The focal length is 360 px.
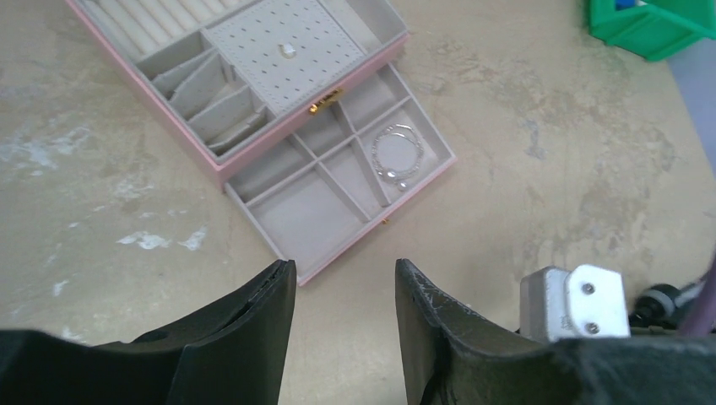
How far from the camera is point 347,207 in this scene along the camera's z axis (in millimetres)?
380

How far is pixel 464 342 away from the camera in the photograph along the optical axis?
2.65 inches

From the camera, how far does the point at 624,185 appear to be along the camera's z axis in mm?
524

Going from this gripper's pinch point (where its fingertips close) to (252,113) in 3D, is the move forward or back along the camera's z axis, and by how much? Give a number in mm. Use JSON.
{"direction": "forward", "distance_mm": 162}

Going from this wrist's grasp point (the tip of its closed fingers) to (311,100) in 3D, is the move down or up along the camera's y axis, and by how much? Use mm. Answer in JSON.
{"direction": "up", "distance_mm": 115}

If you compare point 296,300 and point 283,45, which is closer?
point 283,45

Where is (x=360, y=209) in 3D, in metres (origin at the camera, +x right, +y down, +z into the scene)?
(-0.003, 0.004, 0.372)

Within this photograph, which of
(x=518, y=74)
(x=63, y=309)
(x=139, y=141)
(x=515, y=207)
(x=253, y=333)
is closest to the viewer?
(x=253, y=333)

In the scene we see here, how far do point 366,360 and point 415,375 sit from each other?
28.7 cm

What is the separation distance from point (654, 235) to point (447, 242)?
0.348 meters

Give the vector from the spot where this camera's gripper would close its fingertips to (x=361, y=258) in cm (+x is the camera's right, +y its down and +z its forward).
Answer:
(0.6, 3.0, 22.9)

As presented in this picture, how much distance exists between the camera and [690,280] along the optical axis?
1.738 ft

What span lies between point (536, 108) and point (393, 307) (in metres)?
0.339

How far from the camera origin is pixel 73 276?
296mm

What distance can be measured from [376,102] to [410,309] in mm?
347

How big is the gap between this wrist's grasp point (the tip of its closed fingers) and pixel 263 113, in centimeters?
19.7

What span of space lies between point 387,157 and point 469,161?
0.111m

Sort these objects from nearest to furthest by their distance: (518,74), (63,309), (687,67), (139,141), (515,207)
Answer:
(63,309) → (139,141) → (515,207) → (518,74) → (687,67)

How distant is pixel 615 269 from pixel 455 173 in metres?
0.270

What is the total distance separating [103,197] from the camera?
12.36 inches

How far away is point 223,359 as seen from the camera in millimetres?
70

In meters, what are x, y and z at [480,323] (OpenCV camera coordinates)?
(0.026, 0.026, 0.082)

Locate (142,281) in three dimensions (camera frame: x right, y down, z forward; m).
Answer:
(-0.191, 0.065, 0.311)

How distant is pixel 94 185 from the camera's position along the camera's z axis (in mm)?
314

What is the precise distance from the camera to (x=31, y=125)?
30.8 cm

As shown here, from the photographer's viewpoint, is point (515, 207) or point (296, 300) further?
point (515, 207)

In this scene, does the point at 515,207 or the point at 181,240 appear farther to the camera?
the point at 515,207
